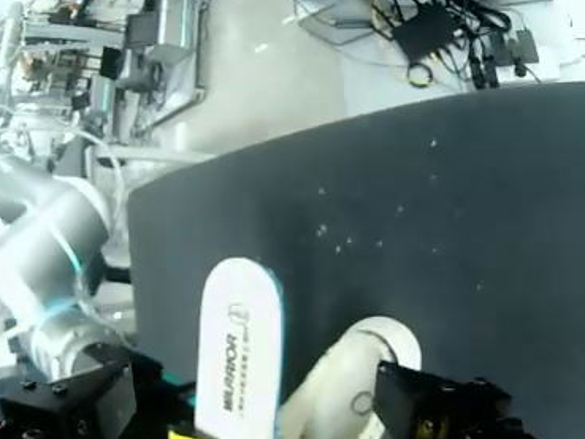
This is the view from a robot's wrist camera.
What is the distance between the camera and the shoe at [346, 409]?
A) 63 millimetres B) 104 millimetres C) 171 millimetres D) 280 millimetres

D

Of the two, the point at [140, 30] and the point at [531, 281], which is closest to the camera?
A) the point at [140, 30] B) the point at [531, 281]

B

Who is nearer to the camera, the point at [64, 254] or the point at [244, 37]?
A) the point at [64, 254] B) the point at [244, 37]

A

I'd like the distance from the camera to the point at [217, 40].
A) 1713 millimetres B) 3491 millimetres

A

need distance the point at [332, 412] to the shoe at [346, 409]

16 millimetres.

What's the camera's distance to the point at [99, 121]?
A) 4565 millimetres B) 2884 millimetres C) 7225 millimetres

B

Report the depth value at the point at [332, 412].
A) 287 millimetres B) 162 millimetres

A

